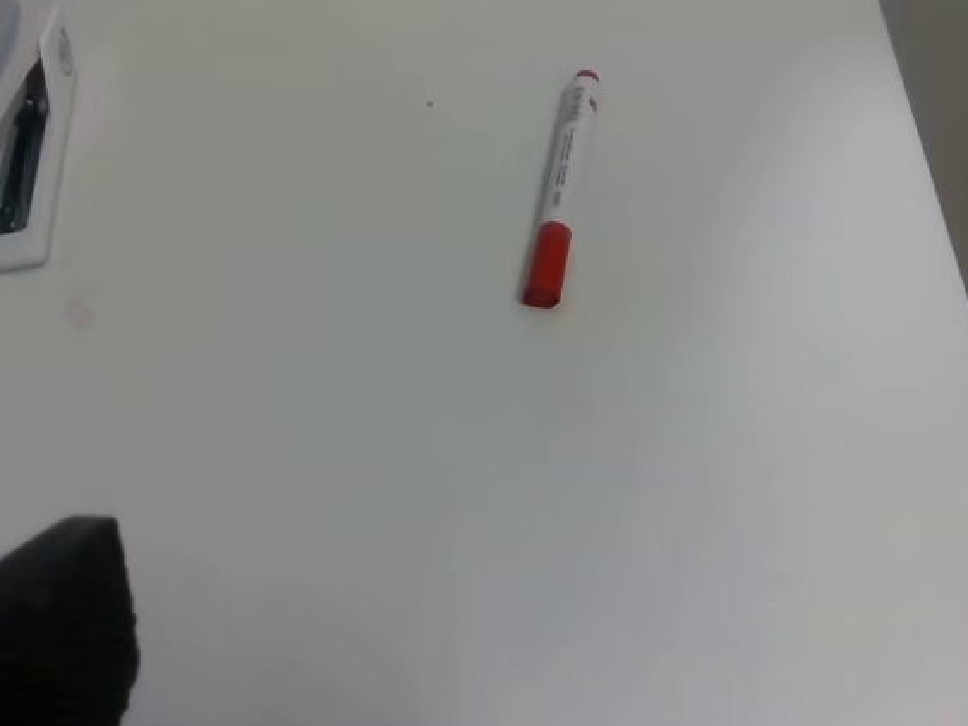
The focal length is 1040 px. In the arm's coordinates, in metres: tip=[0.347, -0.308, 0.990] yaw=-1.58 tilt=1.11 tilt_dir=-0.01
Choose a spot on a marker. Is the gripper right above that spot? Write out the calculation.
Marker: pixel (560, 186)
Where the gripper would land: below the picture
Offset right in the picture ~ 0.015 m
Offset up in the picture ~ 0.324 m
Picture right, in the arm's axes = (cos(yaw), sin(yaw)) = (cos(-1.58), sin(-1.58)) = (-0.009, -1.000)
Picture up, in the arm's axes = (-sin(yaw), cos(yaw)) = (1.000, -0.009)
Move = offset right * picture right + offset up * picture up = 0.015 * (-0.009, -1.000) + 0.324 * (1.000, -0.009) = (0.324, -0.018) m
Goal = tip + move = (0.347, -0.308) + (0.324, -0.018) = (0.671, -0.326) m
Length of the move = sqrt(0.324**2 + (-0.018)**2) = 0.324 m
Lined up (within 0.02 m)? 0.324 >= 0.02, so no
